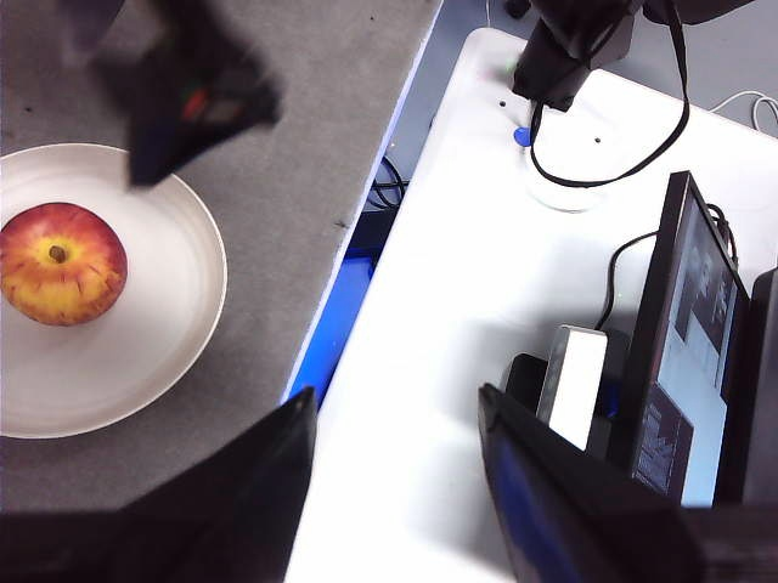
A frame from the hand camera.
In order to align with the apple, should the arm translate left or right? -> left
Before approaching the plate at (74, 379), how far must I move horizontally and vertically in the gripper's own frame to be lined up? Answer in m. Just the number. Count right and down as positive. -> [-0.20, 0.10]
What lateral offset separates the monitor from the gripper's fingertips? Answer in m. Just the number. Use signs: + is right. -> 0.16
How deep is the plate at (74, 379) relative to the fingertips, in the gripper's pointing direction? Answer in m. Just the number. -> 0.19
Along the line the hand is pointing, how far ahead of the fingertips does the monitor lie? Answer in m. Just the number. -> 0.16
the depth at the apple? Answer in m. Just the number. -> 0.33
